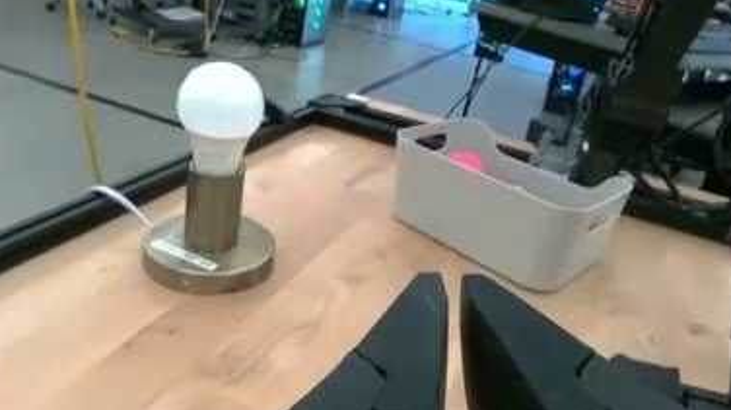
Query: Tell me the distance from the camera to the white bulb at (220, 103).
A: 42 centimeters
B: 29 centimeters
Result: A
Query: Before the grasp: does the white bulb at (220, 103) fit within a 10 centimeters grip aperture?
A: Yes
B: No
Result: A
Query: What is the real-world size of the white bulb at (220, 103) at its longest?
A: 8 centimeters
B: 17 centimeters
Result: A
